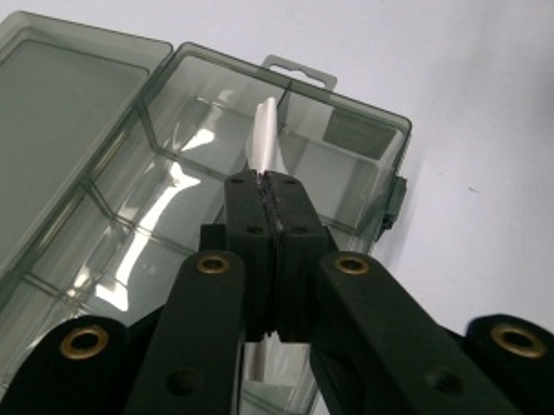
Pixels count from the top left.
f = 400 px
Identify the one closer to the camera: pixel (4, 77) or pixel (90, 232).
=> pixel (90, 232)
i need the depth for pixel (403, 313)
[inches]
=> 2.6 inches
Depth order question: does pixel (430, 115) come after pixel (365, 310) going away from the camera?
=> yes
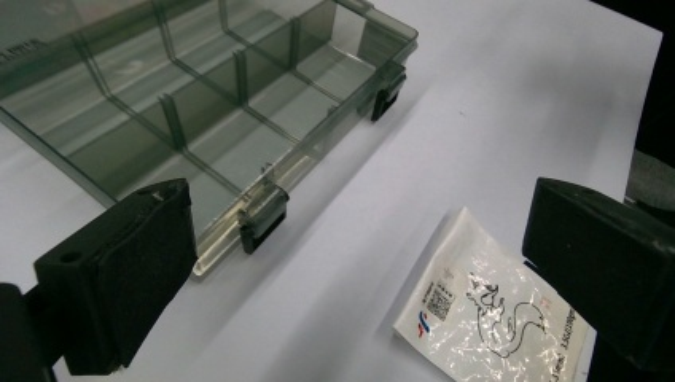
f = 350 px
Identify the one closer to the camera: pixel (557, 167) or the box seen at (198, 102).
=> the box seen at (198, 102)
i need the depth for the bag seen at (492, 317)
[inches]
=> 6.5 inches
Depth order question: does pixel (253, 250) come after pixel (147, 229) going away from the camera?
=> yes
